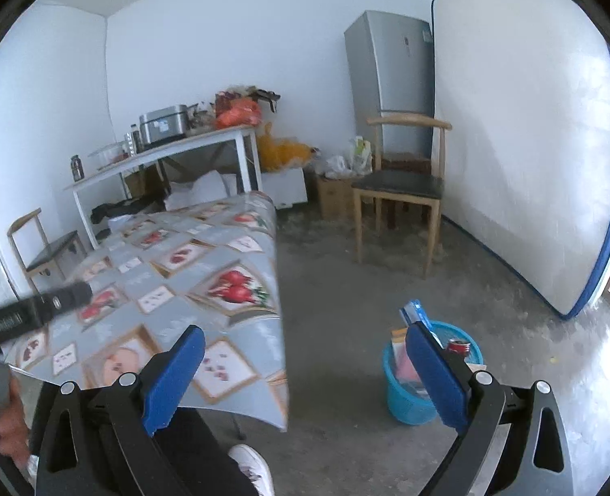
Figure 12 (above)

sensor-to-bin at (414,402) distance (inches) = 15.7
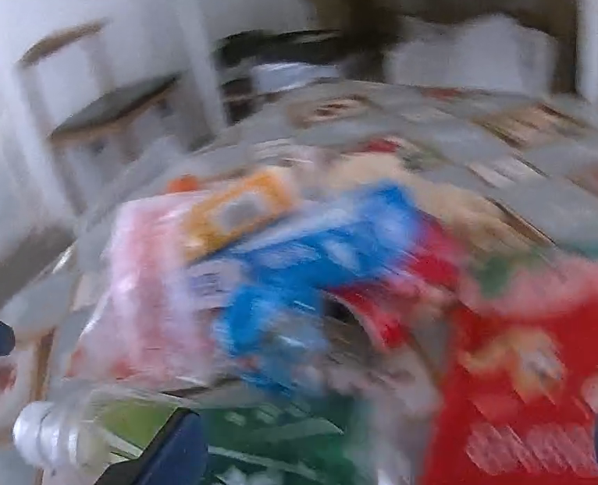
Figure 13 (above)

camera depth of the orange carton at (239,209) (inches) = 12.1
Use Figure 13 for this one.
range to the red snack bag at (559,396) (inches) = 8.8
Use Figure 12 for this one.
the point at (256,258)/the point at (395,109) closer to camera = point at (256,258)
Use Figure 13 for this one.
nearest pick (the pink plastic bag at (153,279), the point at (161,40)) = pink plastic bag at (153,279)
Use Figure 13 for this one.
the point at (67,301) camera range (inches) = 17.0
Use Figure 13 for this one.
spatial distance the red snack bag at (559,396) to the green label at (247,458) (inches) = 6.6
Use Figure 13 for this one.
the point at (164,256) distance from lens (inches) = 11.7
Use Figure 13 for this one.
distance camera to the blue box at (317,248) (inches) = 9.6
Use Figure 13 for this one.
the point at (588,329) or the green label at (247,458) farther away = point at (588,329)
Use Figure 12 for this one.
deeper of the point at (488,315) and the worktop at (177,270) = point at (488,315)
